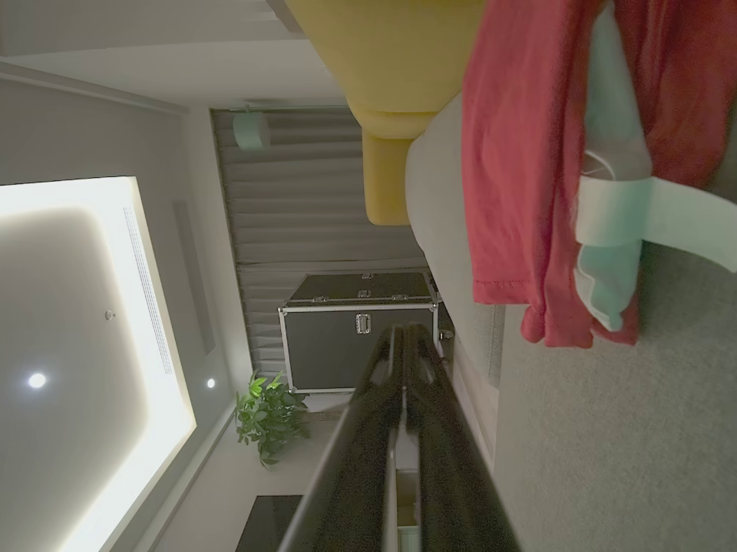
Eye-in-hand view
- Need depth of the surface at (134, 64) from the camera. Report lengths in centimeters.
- Approximately 203cm.
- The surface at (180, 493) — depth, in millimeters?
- Approximately 3051mm.
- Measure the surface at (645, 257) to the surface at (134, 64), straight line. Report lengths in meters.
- Approximately 2.51m.
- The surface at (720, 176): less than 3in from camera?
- No.
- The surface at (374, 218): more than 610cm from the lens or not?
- No.
